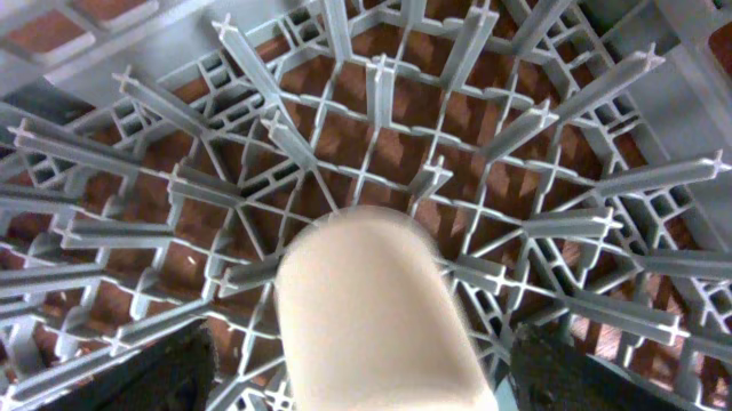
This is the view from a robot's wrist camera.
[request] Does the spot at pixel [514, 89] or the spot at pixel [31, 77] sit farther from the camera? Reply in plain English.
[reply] The spot at pixel [514, 89] sits farther back.
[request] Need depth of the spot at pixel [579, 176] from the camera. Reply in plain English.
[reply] The camera is 25.2cm from the spot at pixel [579, 176].
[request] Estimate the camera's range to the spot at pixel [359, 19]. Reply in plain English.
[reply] I'd estimate 25.7cm.
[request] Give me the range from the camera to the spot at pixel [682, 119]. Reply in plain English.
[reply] The camera is 21.8cm from the spot at pixel [682, 119].
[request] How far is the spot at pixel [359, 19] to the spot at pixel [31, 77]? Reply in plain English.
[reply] Straight line: 19.7cm.
